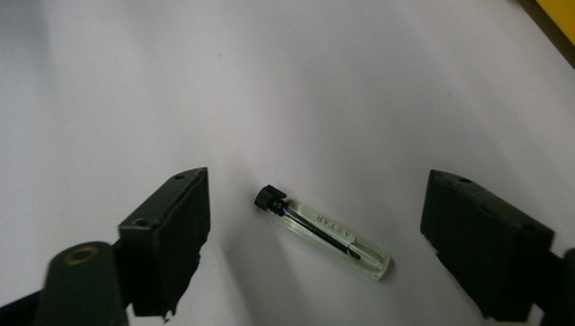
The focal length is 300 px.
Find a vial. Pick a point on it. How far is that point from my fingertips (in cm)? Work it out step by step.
Where the fingertips would meet: at (310, 180), depth ~ 11.2 cm
Vial: at (332, 237), depth ~ 10.6 cm
Forward = object depth - fingertip depth = 10.6 - 11.2 = -0.6 cm
Right of the fingertips ~ 0.8 cm
Down from the fingertips ~ 2.0 cm
Straight-line distance = sqrt(forward**2 + right**2 + down**2) = sqrt((-0.6)**2 + 0.8**2 + 2.0**2) = 2.2 cm
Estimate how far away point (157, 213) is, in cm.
6.4
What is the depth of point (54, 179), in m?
0.123
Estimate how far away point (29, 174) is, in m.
0.124
